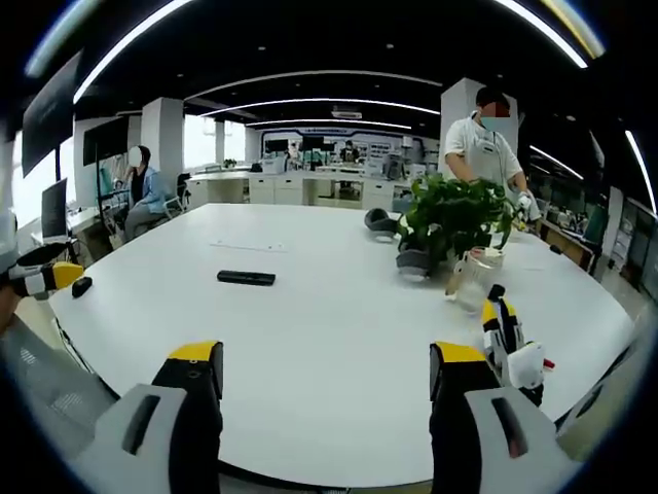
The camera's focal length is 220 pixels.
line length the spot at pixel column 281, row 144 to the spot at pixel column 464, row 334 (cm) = 415.2
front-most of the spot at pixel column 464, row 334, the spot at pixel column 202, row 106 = spot at pixel column 464, row 334
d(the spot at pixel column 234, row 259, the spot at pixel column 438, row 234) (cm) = 56.4
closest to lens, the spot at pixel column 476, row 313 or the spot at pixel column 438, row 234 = spot at pixel column 476, row 313
